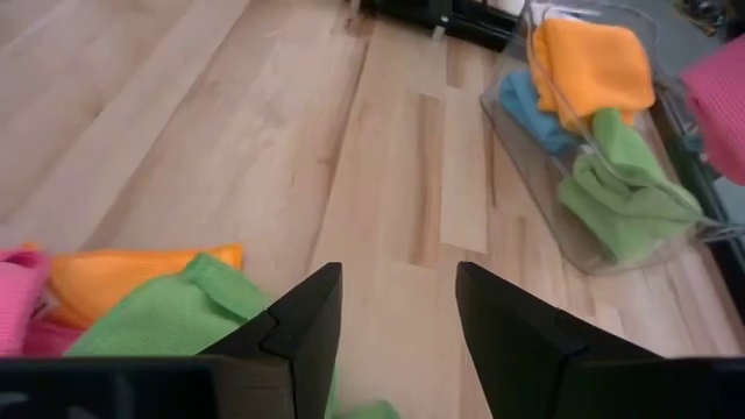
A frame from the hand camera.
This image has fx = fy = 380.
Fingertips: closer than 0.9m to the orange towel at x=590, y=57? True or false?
true
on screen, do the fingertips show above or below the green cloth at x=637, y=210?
In the photo, the fingertips are below the green cloth at x=637, y=210.
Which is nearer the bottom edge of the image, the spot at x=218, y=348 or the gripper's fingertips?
The spot at x=218, y=348 is nearer the bottom of the image than the gripper's fingertips.
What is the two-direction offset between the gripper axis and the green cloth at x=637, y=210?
In the tool frame, pointing the fingers straight at the green cloth at x=637, y=210 calls for a shift of 0.205m right and 0.049m down.
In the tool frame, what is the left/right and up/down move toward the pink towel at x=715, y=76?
Move 0.212m right and 0.052m up to align with the pink towel at x=715, y=76.
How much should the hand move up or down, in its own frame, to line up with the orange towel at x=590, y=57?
For the arm to point straight at the orange towel at x=590, y=57, its up/down shift in gripper coordinates is 0.067m up.
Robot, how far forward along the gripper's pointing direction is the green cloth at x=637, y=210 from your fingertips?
The green cloth at x=637, y=210 is 0.187m ahead.
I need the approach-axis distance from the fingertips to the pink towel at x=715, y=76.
Roughly 0.161m.
